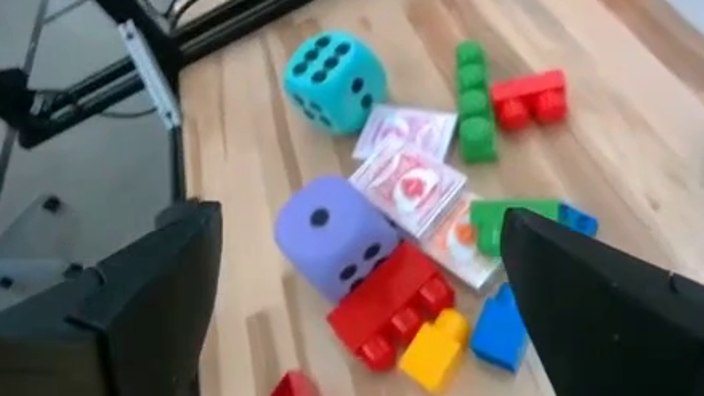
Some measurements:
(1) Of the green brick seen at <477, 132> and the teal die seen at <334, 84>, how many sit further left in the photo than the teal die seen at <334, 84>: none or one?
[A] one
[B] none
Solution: [B]
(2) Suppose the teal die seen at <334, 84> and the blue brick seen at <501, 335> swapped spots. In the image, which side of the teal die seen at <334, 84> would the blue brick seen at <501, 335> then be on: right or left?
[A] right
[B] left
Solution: [B]
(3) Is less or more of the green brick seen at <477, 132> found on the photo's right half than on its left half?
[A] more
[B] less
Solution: [A]
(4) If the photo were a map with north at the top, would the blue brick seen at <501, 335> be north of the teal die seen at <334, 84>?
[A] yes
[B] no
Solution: [B]
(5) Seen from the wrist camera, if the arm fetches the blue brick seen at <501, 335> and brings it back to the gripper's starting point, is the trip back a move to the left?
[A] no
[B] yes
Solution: [B]
